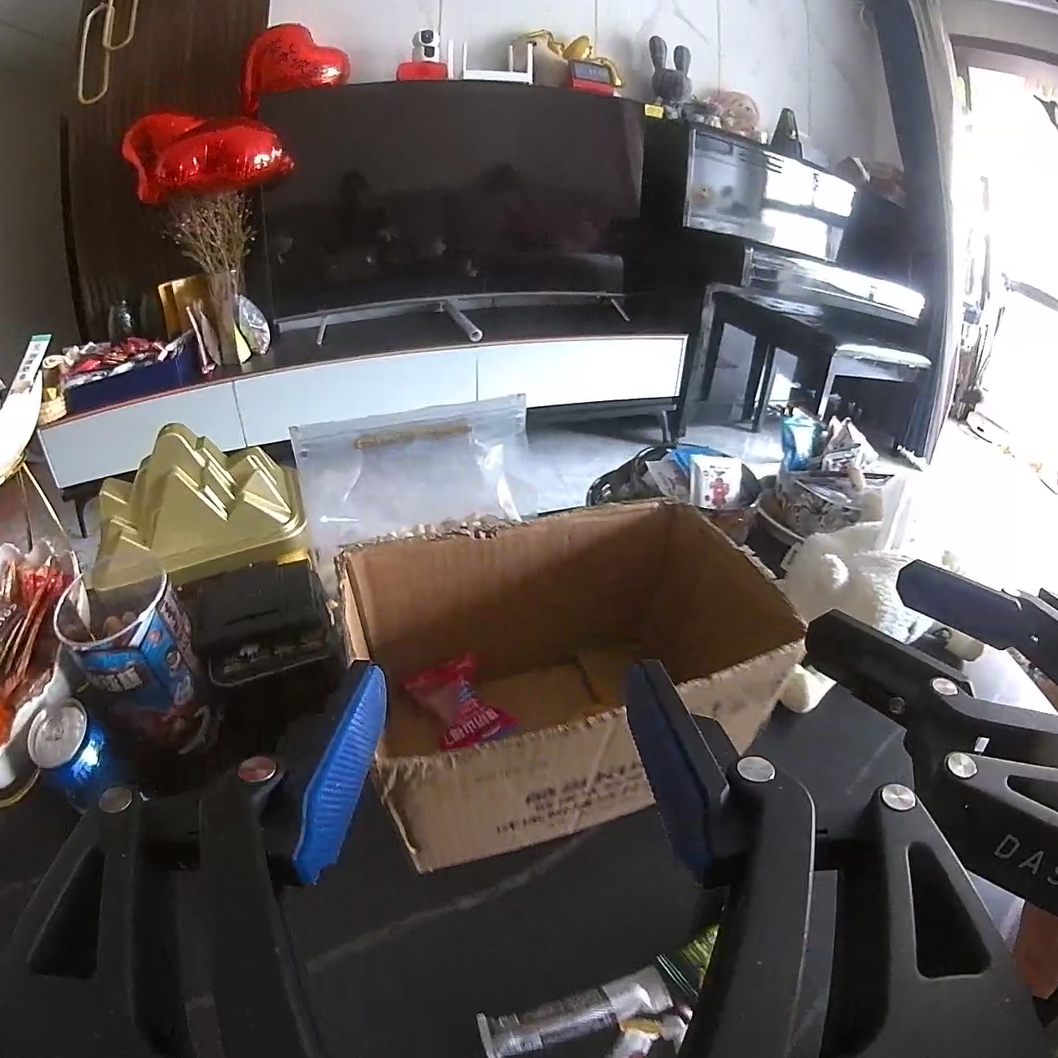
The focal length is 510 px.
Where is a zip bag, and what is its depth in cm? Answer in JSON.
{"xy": [418, 471], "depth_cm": 43.7}
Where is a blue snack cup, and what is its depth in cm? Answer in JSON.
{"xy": [128, 641], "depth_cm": 25.1}
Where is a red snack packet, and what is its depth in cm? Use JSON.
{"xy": [462, 711], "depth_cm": 33.9}
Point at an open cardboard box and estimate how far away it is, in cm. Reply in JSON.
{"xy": [560, 583], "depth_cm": 35.2}
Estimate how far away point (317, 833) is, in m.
0.070
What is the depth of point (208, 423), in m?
1.153
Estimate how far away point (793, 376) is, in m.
1.628
